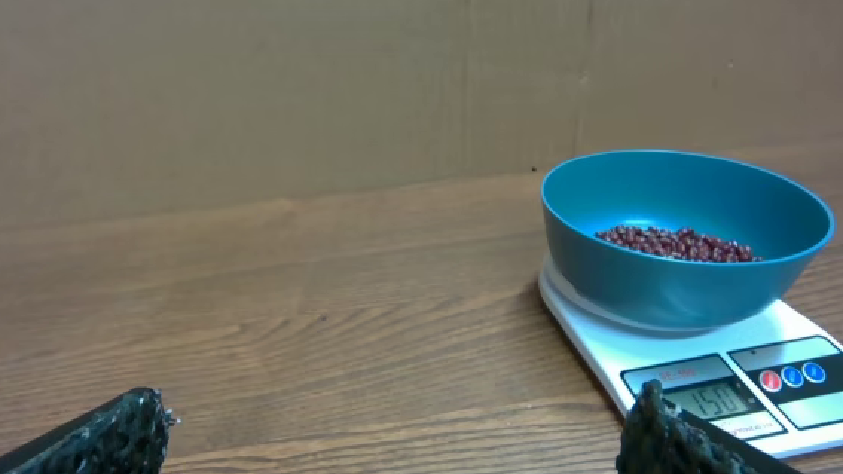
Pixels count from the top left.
Can you confirm the white scale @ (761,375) lies to the right of the end effector? Format: JSON
Answer:
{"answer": true}
The blue bowl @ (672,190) sideways from the fingers: how far in centimeters? Format: JSON Count right as positive.
Answer:
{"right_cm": 22.2}
